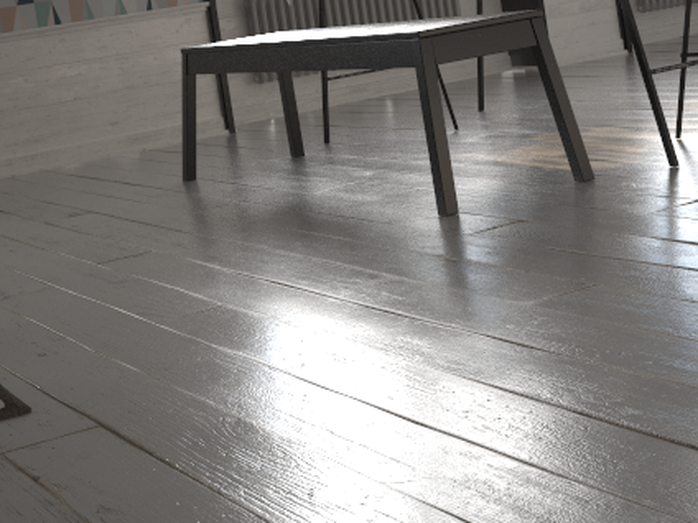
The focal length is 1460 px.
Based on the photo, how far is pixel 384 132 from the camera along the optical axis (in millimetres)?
5610

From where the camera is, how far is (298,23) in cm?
686

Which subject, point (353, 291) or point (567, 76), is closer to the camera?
point (353, 291)

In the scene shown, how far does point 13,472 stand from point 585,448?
2.63 feet

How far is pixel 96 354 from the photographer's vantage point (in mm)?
2736

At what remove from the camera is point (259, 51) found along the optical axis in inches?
173

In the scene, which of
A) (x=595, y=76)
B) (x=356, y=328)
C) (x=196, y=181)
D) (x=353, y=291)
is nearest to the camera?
(x=356, y=328)

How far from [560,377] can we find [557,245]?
0.94 metres

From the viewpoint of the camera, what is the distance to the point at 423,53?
3.60m

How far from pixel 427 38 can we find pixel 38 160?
2.89 meters

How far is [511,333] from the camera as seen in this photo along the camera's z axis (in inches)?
96.5

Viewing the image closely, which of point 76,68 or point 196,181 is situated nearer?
point 196,181

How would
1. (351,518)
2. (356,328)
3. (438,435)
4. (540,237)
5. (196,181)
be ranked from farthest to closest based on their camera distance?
(196,181), (540,237), (356,328), (438,435), (351,518)

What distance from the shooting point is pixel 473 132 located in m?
5.19

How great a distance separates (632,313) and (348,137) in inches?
127

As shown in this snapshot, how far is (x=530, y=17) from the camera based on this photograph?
3.75 metres

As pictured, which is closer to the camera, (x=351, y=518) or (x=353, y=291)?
(x=351, y=518)

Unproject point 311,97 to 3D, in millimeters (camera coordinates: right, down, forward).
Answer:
(-178, -784, 6993)

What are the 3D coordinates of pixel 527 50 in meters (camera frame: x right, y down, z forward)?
(0.91, -1.07, 7.39)

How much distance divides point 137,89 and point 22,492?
14.4 ft

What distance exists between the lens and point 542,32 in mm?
3770

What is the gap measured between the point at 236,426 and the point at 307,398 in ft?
0.48

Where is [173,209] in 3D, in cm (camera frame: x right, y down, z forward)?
(-53, -16, 440)
